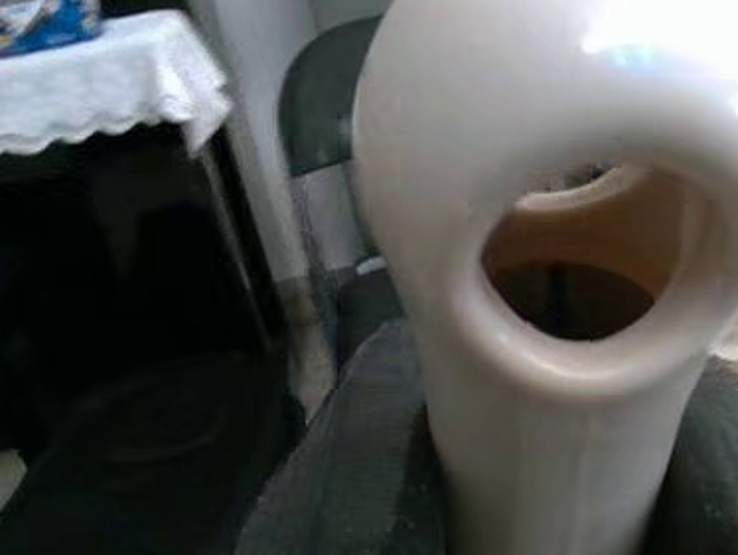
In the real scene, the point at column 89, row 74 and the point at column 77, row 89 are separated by 2.5 cm, point to point.
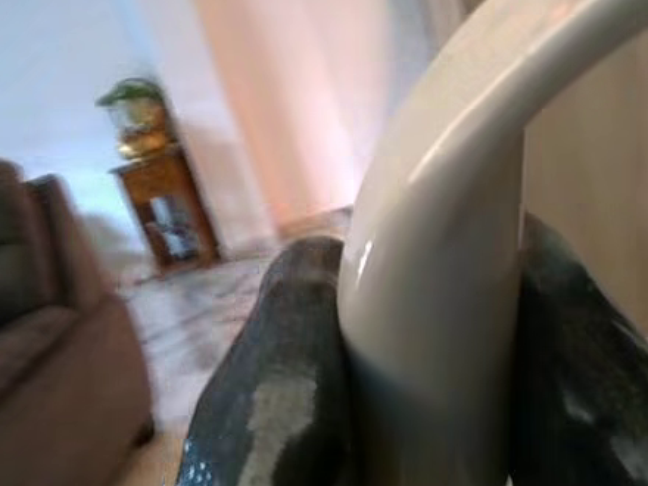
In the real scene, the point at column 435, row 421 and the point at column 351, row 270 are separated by 2.0 cm, point to point.
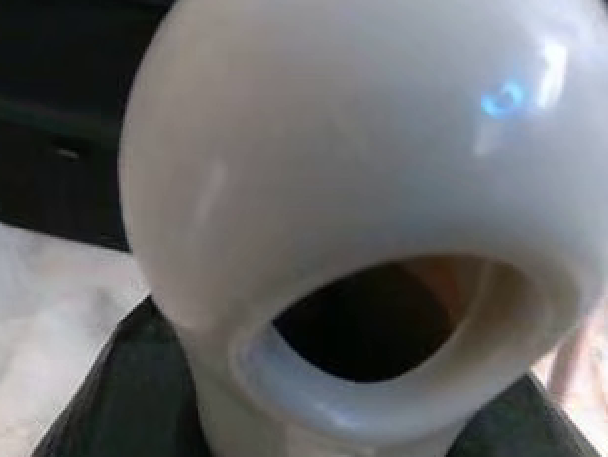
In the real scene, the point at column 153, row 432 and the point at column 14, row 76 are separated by 92.6 cm, point to point.
